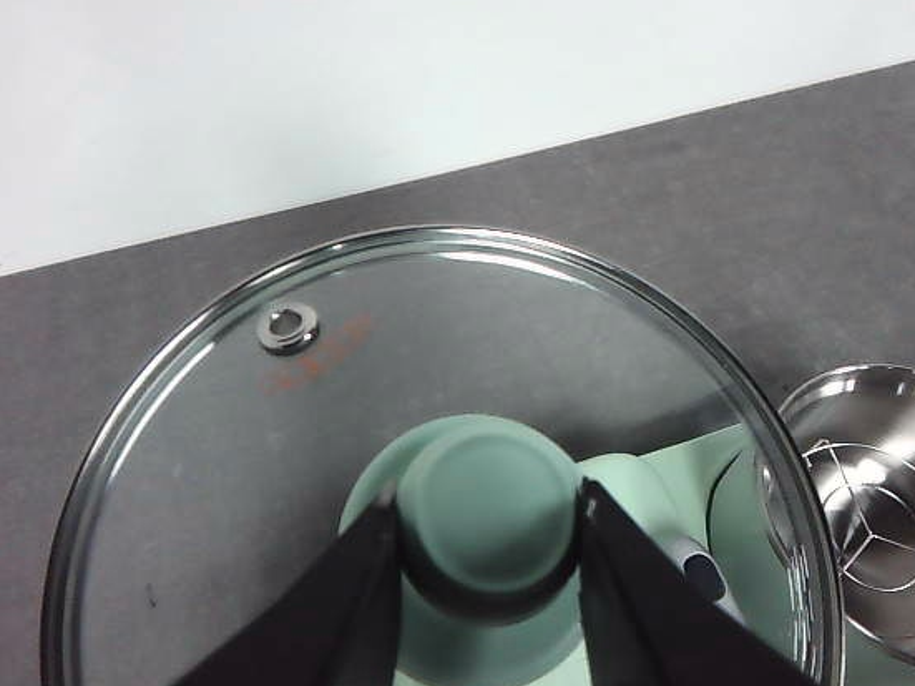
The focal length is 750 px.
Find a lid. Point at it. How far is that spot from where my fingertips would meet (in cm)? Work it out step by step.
Where the fingertips would meet: at (494, 512), depth ≈ 12.3 cm
Lid: at (673, 414), depth ≈ 51.5 cm
Forward = object depth - fingertip depth = 51.5 - 12.3 = 39.2 cm
Right of the fingertips ≈ 12.5 cm
Down from the fingertips ≈ 2.7 cm
Total distance = sqrt(forward^2 + right^2 + down^2) = sqrt(39.2^2 + 12.5^2 + 2.7^2) = 41.2 cm
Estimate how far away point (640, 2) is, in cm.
59.1
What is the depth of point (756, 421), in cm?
17.3
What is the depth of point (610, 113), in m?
0.683
